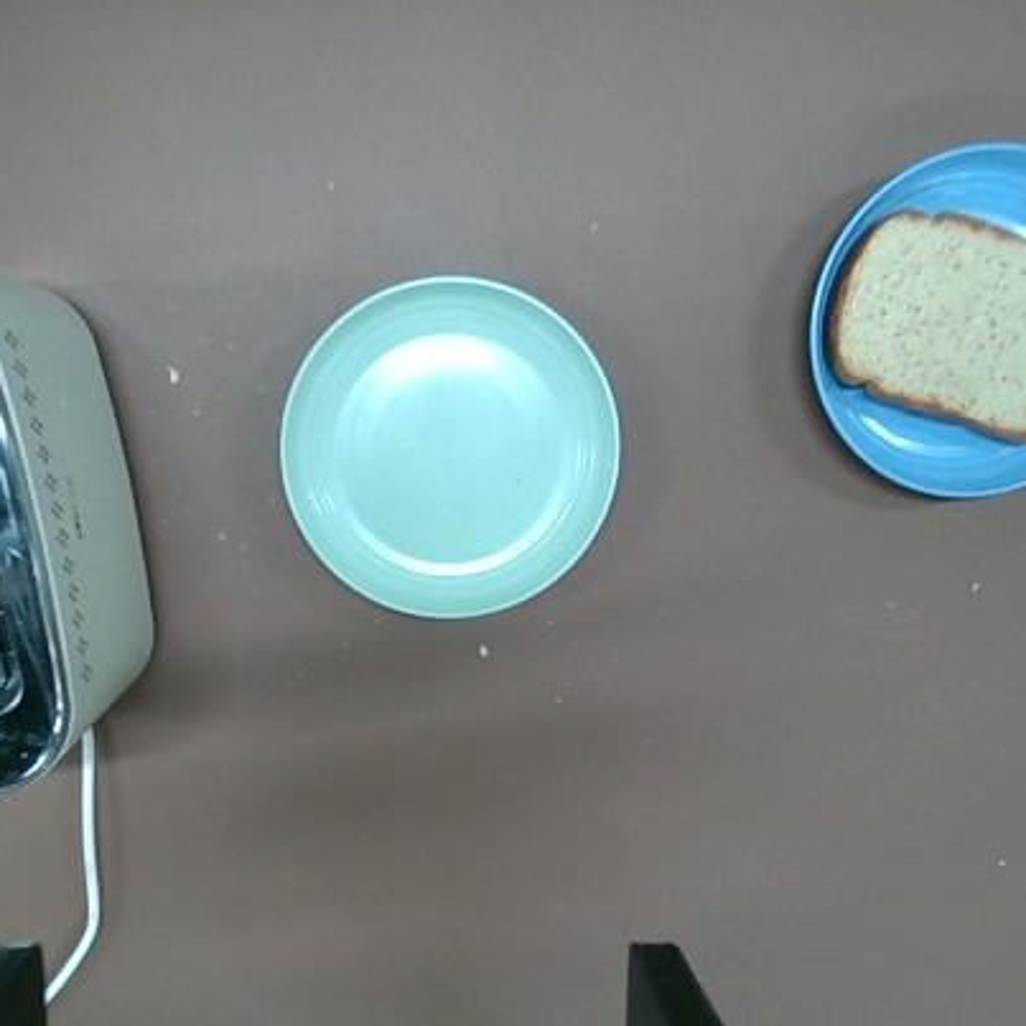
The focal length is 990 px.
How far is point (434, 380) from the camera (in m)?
0.59
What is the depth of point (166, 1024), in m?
0.68
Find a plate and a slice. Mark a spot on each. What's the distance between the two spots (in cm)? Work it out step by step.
Plate: pixel (989, 474), depth ≈ 58.9 cm
Slice: pixel (968, 322), depth ≈ 56.4 cm
Gap in the image plane ≈ 8.9 cm
Depth gap = 58.9 − 56.4 = 2.5 cm
Total distance = √(gap in the image plane² + depth gap²) = √(8.9² + 2.5²) = 9.2 cm
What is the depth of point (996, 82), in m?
0.56
